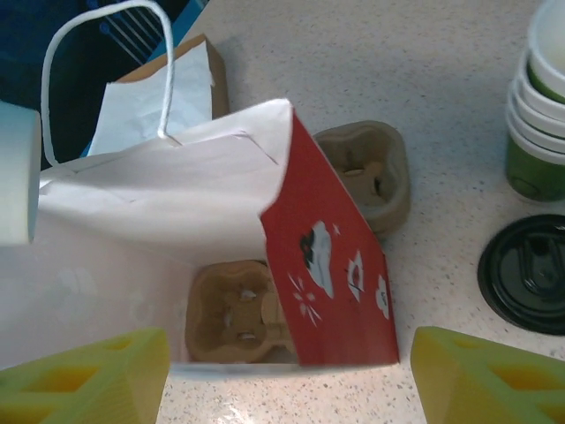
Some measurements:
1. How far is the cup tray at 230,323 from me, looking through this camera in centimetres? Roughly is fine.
Roughly 40 cm from the viewpoint.
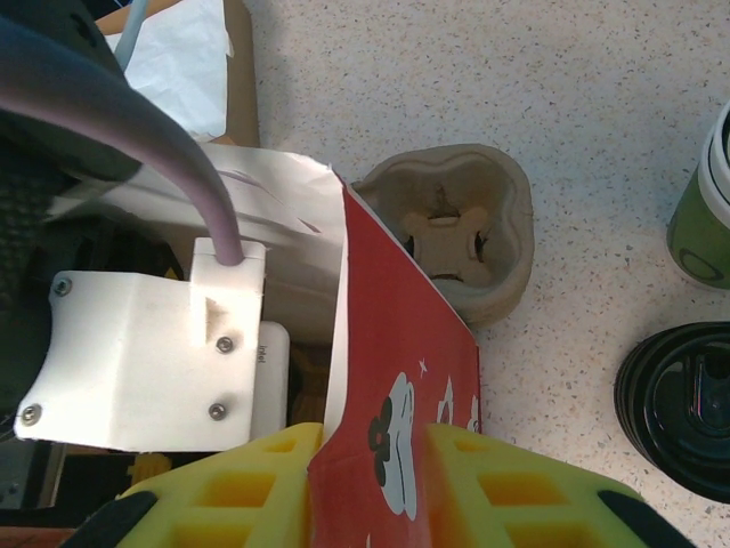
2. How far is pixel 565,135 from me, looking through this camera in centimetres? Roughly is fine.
Roughly 35 cm from the viewpoint.
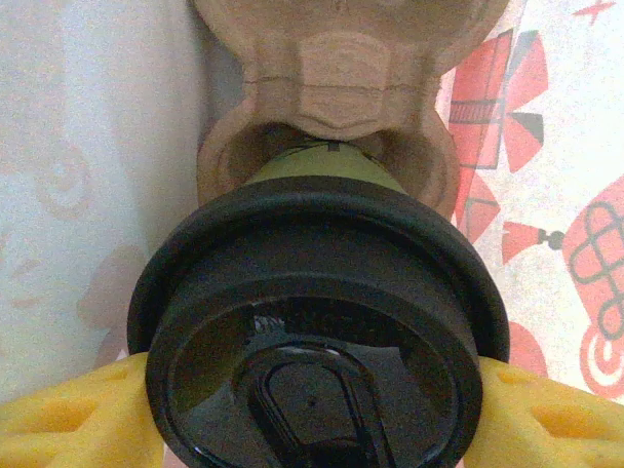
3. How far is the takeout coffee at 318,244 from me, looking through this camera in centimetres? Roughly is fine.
Roughly 7 cm from the viewpoint.
